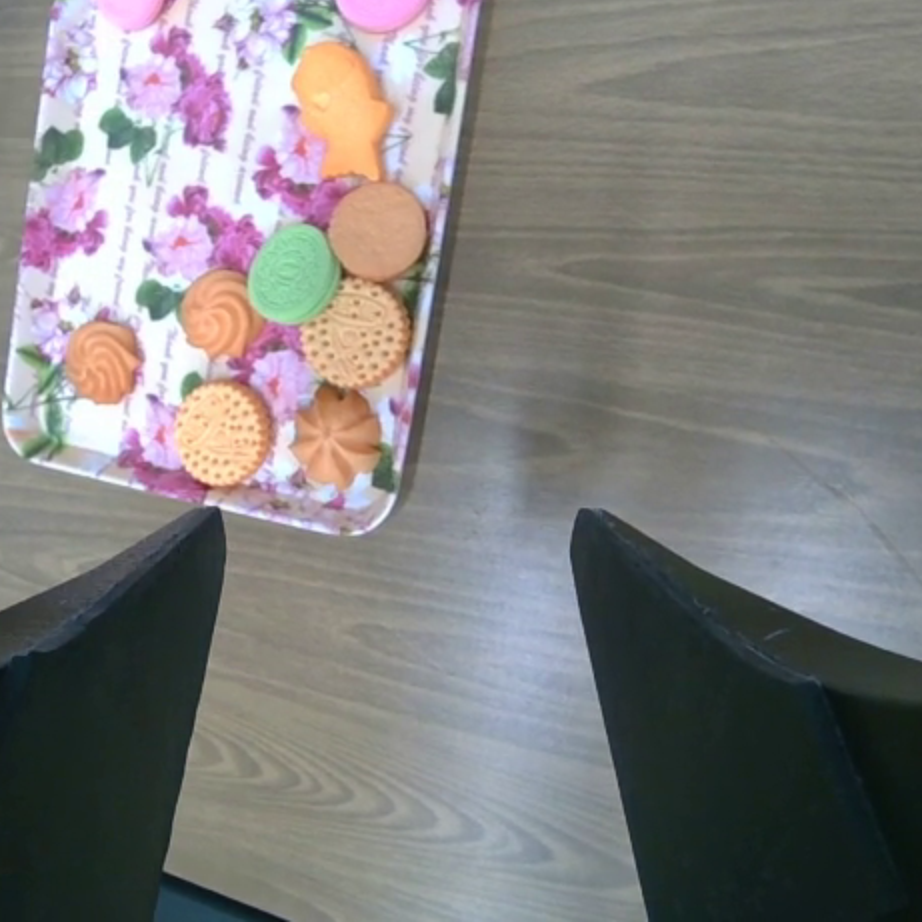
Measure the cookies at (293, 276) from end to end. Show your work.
True size ≈ 4.2 cm
Endpoints: (258, 312), (327, 243)
Size in pixels = sqrt((327 - 258)^2 + (312 - 243)^2) = 98 px
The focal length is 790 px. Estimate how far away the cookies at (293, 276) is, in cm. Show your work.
Depth = focal length * true size / size in pixels = 790 * 4.2 / 98 = 33.9 cm
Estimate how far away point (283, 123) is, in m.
0.350
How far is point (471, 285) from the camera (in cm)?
32.9
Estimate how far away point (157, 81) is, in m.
0.371
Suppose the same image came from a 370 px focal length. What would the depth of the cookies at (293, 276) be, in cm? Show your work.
Depth = focal length * true size / size in pixels = 370 * 4.2 / 98 = 15.9 cm
